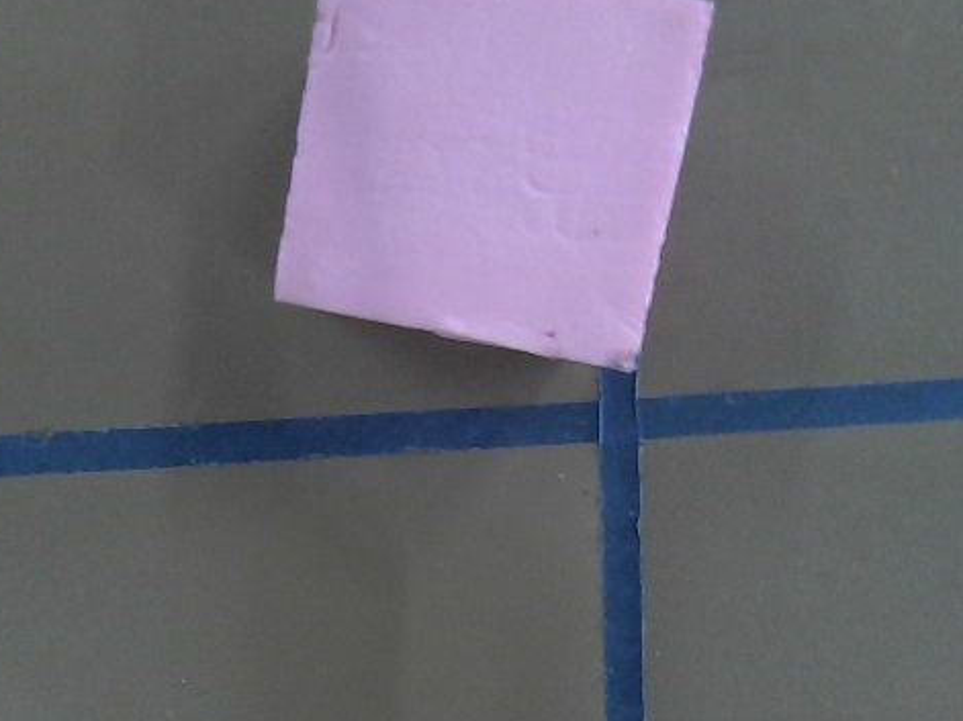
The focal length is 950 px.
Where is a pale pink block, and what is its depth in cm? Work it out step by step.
Pixel: (489, 154)
Endpoints: (302, 117), (676, 185)
Size in the image = √((676 − 302)² + (185 − 117)²) = 380 px
Real size ≈ 6.1 cm
Depth = focal length × real size ÷ size in the image = 950 × 6.1 ÷ 380 = 15.2 cm
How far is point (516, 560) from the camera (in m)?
0.224
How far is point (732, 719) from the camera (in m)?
0.234
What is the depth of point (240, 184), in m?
0.207
